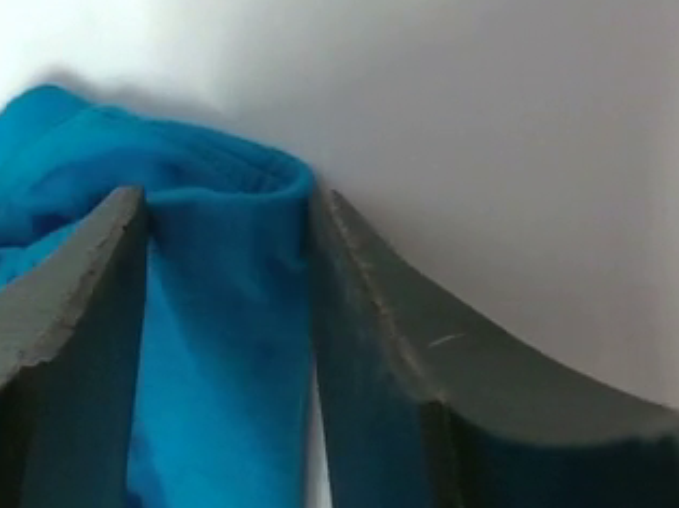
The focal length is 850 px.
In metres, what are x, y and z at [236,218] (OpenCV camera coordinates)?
(-0.021, -0.007, 0.164)

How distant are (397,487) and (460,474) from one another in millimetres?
18

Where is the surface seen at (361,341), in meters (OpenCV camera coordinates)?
(0.002, 0.011, 0.110)

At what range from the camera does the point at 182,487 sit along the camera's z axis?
186 millimetres

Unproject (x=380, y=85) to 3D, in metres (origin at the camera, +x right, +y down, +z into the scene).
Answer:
(0.008, -0.036, 0.175)

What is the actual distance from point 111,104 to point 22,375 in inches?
5.77

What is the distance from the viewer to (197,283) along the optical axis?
167 millimetres

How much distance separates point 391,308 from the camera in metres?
0.105

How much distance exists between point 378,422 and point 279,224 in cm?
7.5

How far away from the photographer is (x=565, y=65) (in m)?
0.157

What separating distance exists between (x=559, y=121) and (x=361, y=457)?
0.079 m

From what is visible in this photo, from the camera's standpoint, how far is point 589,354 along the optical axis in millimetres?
157

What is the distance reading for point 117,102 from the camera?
212mm

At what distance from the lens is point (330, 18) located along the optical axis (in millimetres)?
180

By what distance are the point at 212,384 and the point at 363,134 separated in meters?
0.062

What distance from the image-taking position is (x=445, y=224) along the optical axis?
0.170m

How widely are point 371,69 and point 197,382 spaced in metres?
0.075

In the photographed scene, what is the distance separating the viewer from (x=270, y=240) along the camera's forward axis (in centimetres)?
16.8
